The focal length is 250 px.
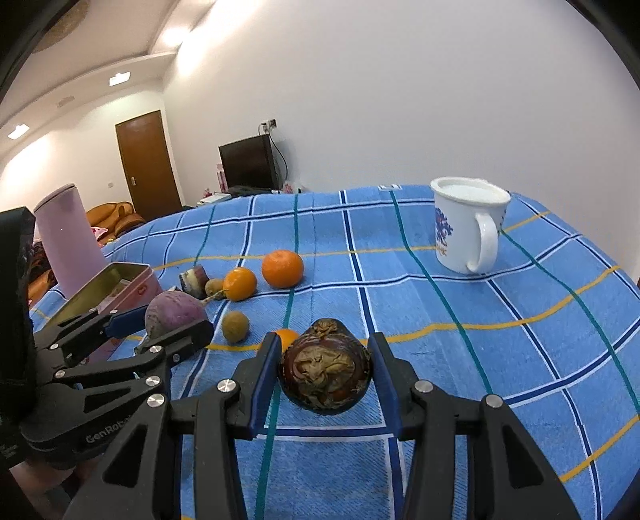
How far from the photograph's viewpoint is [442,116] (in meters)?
0.869

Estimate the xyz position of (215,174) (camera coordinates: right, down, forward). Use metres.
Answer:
(-1.267, -1.192, 2.536)

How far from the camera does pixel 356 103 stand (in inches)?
43.94

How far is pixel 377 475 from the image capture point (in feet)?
0.338

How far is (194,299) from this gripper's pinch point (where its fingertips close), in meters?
0.096

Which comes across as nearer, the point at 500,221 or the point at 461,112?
the point at 500,221

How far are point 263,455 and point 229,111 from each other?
2.551 metres

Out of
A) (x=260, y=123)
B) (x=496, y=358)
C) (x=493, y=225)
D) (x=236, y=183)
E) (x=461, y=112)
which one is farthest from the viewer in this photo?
(x=236, y=183)

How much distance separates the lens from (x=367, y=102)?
107.2cm

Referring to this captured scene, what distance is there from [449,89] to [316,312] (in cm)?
118.2

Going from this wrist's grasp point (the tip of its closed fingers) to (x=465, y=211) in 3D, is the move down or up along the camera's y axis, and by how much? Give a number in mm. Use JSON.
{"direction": "up", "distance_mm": 102}

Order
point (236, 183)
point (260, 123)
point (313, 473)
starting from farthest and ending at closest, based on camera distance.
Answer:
point (236, 183) > point (260, 123) > point (313, 473)

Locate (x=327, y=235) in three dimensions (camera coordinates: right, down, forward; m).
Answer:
(0.007, -0.058, 0.349)

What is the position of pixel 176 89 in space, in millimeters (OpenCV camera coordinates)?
(-2137, -2731, 2324)

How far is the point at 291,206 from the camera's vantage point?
372 mm

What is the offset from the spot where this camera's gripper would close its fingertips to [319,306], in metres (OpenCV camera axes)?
(-0.004, -0.006, 0.110)

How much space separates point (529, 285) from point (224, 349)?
32.7cm

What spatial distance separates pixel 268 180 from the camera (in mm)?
1726

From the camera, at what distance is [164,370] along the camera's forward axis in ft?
0.310

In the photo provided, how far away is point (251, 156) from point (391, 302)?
1888 mm

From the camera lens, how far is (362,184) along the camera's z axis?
1.379 metres

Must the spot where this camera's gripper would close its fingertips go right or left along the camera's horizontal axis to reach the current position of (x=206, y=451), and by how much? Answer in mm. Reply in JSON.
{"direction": "left", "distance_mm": 31}

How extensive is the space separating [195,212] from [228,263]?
0.166m

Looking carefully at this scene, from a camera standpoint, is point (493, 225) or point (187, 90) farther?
point (187, 90)

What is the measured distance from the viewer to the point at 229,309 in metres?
0.251

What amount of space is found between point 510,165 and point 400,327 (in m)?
1.085

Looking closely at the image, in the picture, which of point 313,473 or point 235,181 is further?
point 235,181
